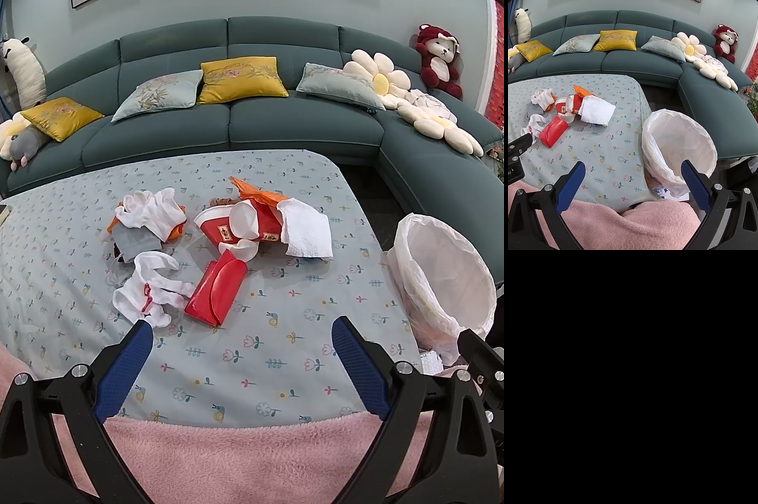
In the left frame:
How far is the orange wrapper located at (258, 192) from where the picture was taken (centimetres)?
35.0 centimetres or so.
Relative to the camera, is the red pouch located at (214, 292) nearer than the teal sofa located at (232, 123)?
Yep.
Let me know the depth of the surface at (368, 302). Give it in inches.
12.0 inches from the camera.
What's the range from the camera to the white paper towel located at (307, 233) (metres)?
It's 0.328 metres away.
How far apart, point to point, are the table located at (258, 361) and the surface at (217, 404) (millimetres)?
They're about 71 millimetres apart.
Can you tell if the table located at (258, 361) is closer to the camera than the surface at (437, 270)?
Yep.
